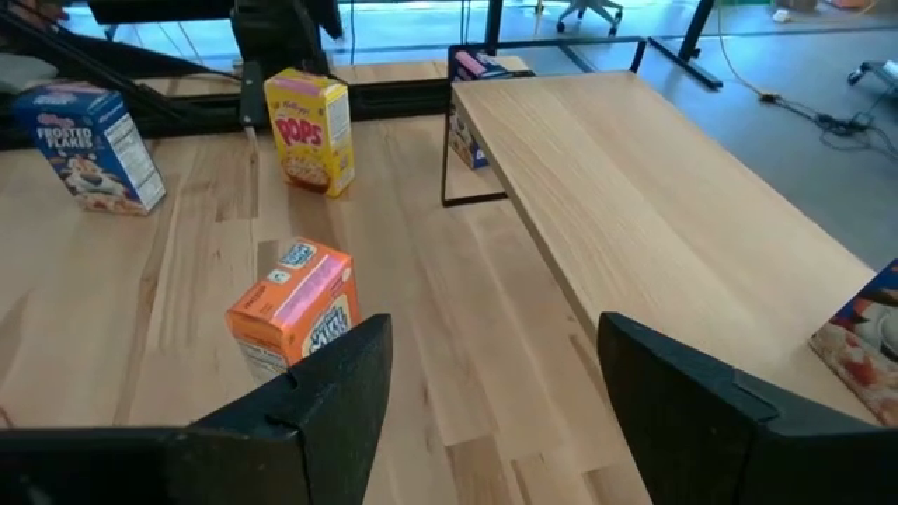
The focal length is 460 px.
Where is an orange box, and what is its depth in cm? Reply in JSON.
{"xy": [295, 313], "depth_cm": 26.2}
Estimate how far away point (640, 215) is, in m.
0.31
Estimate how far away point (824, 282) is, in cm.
27.3
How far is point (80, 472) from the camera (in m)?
0.04
